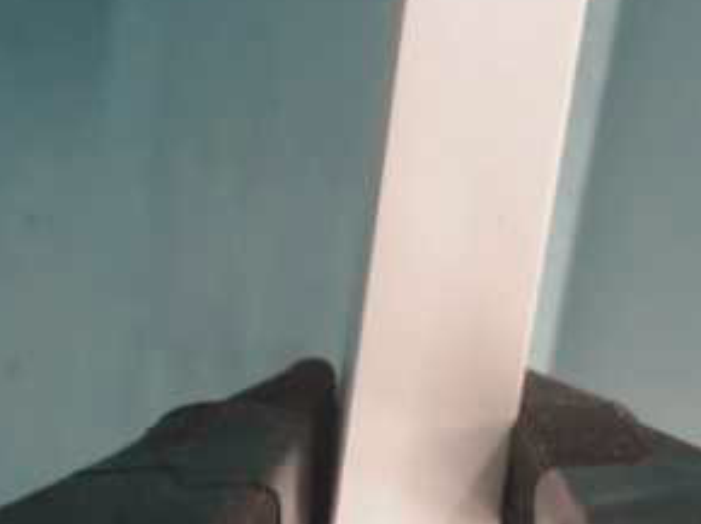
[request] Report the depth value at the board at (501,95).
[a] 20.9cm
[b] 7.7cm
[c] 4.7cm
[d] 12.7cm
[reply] [d]
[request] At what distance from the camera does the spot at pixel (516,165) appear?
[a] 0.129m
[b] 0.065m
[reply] [a]
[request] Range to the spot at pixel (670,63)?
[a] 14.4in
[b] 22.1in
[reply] [a]
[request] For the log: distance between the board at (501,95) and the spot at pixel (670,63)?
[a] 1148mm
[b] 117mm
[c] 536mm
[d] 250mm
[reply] [d]
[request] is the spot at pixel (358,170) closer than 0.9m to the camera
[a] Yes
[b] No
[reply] [a]
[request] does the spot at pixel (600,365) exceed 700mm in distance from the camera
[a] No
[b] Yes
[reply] [a]
